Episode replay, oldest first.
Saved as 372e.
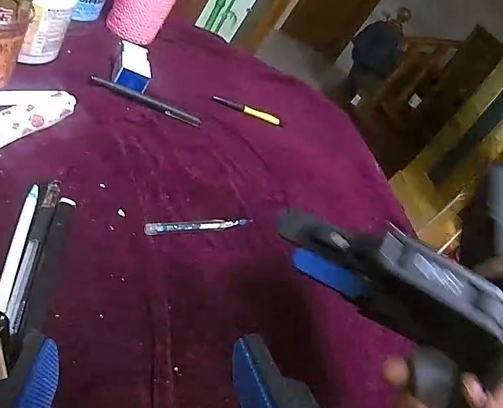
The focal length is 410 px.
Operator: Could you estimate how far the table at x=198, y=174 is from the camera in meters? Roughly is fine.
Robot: 0.42 m
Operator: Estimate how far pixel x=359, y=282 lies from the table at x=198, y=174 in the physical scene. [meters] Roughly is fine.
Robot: 0.21 m
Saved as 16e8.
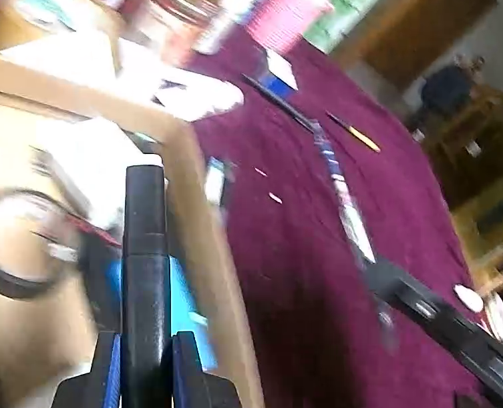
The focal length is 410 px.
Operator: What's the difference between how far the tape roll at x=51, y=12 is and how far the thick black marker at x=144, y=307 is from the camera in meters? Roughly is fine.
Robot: 0.19 m
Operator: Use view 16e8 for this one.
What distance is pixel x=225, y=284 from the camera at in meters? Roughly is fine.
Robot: 0.23 m
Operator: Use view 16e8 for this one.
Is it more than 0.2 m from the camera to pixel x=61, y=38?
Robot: yes
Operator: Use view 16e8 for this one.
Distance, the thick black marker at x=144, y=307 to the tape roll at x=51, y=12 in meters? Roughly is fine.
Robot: 0.31 m
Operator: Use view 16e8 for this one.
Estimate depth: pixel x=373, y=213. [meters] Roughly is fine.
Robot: 0.55 m
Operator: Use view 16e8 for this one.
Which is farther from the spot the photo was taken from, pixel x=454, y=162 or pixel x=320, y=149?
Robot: pixel x=454, y=162
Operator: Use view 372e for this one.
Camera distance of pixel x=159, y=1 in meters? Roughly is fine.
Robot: 0.51 m
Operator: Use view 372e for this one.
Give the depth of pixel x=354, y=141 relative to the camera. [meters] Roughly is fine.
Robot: 0.83 m
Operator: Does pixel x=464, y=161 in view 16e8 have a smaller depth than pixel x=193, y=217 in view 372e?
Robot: no
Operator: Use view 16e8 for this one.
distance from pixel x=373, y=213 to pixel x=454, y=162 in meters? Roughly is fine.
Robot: 3.44 m
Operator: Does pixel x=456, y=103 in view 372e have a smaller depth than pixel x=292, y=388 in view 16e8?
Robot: no
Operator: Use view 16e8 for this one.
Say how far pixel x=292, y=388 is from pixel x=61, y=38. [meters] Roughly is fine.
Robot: 0.30 m
